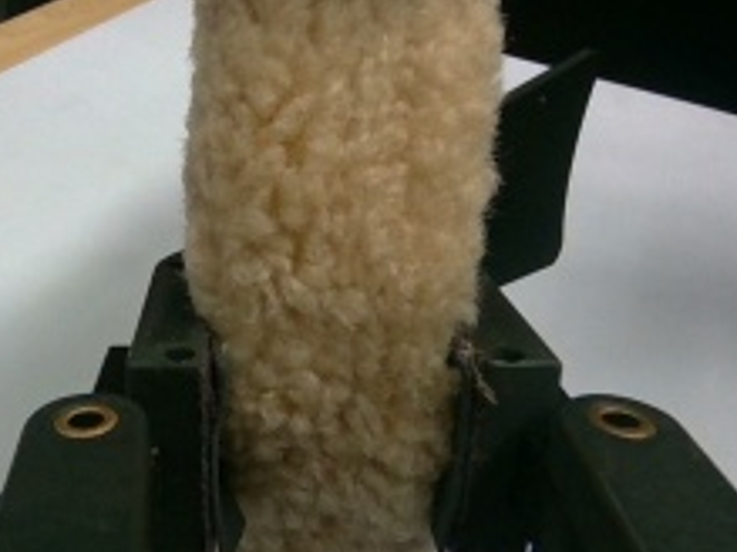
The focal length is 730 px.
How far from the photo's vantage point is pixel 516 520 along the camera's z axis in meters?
0.085

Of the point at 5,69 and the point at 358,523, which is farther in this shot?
the point at 5,69

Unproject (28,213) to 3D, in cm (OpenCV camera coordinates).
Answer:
(-16.6, -3.1, 33.6)

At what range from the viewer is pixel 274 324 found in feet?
0.266

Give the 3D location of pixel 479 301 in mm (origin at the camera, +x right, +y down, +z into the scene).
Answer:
(13, 3, 96)

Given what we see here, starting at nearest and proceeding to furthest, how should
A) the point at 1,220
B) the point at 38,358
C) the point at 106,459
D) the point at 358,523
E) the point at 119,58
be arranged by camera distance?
the point at 106,459
the point at 358,523
the point at 38,358
the point at 1,220
the point at 119,58

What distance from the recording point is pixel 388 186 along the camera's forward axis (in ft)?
0.259

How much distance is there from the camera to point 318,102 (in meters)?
0.076

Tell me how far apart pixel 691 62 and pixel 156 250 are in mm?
698

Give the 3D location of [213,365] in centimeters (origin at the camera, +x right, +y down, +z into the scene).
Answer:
(-1.8, 1.0, 8.1)

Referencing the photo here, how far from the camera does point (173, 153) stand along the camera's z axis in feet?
1.304

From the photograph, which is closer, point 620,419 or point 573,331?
point 620,419

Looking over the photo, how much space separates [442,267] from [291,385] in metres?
0.021

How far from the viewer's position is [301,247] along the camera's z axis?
0.079m

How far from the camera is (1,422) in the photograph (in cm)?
24.5

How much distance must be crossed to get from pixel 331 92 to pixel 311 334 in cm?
2.6

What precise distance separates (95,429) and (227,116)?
3.5 cm

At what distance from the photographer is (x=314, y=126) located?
0.077 meters

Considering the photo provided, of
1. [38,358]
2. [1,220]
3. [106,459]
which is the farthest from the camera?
[1,220]

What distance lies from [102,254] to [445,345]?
0.898 ft

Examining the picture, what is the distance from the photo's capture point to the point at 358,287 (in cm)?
8.0

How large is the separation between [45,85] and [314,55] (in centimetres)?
42.1

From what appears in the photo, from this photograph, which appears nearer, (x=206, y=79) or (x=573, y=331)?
(x=206, y=79)
